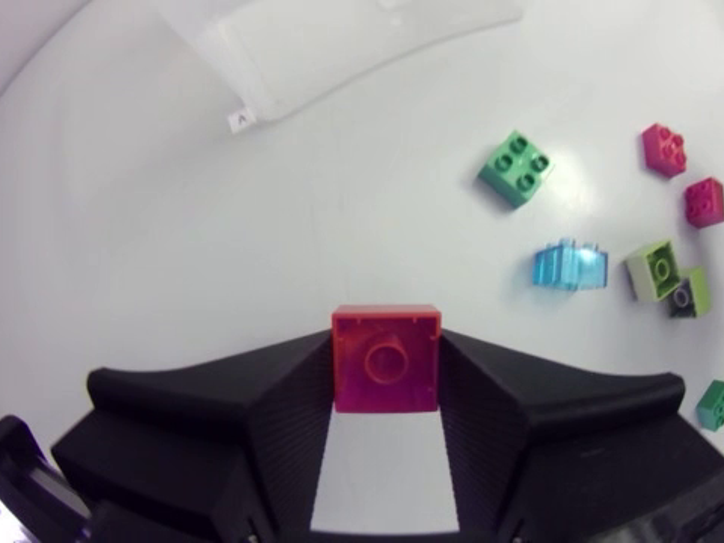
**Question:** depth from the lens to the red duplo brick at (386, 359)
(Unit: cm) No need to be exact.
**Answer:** The camera is 10 centimetres from the red duplo brick at (386, 359).

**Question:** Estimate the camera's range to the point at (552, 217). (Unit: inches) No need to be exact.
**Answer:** It's 7 inches away.

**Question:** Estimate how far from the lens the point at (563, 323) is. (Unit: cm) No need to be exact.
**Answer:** The camera is 18 centimetres from the point at (563, 323).

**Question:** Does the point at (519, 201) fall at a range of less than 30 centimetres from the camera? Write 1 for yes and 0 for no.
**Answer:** 1

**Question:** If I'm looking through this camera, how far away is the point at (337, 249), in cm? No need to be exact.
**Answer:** Estimated at 19 centimetres.

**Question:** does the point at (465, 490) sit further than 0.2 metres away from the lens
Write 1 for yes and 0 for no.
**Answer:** 0

